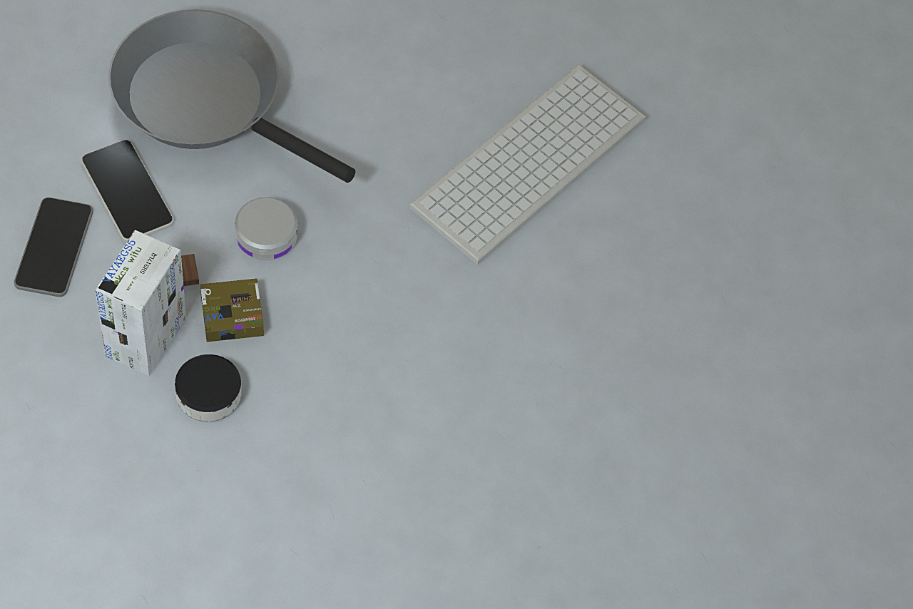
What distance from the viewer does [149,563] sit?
2395 mm

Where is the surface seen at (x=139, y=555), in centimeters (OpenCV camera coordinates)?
(-39.4, 31.1, 239.9)

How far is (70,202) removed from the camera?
2651 mm

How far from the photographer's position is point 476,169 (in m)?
2.724

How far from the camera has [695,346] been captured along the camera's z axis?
2619 millimetres

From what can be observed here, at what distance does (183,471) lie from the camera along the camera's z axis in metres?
2.463

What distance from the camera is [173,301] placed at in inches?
98.33

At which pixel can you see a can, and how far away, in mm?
(266, 228), 2621 mm

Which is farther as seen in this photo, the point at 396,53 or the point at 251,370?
the point at 396,53

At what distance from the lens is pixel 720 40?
290.0 cm

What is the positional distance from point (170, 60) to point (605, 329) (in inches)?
29.43

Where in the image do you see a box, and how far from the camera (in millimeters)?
[141,302], 2392 millimeters

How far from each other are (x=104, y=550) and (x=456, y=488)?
0.450 meters

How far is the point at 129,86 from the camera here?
108.77 inches

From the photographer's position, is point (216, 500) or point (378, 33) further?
point (378, 33)

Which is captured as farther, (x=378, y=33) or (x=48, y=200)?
(x=378, y=33)

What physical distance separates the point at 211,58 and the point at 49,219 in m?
0.356

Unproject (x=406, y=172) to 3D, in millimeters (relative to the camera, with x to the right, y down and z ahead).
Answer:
(-71, -187, 2731)

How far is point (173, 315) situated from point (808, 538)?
2.857ft
